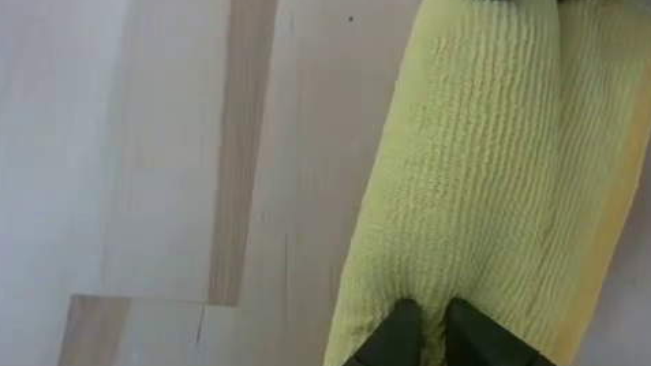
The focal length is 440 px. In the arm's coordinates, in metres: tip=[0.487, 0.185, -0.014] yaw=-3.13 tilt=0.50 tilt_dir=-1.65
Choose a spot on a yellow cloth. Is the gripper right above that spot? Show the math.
Yellow cloth: pixel (497, 202)
Going straight down, the gripper lands at: (419, 315)
Error right in the image ≈ 0.017 m
Error up in the image ≈ 0.028 m
Image right, in the arm's axes = (cos(yaw), sin(yaw)) = (cos(-3.13), sin(-3.13)) = (-1.000, -0.012)
Image up, in the arm's axes = (-sin(yaw), cos(yaw)) = (0.012, -1.000)
Move = error right × image right + error up × image up = 0.017 × (-1.000, -0.012) + 0.028 × (0.012, -1.000) = (-0.017, -0.028) m
Target = tip + move = (0.487, 0.185) + (-0.017, -0.028) = (0.470, 0.157) m
Distance to move = √((-0.017)² + (-0.028)²) = 0.033 m
Lined up (within 0.02 m)? 0.033 ≥ 0.02, so no
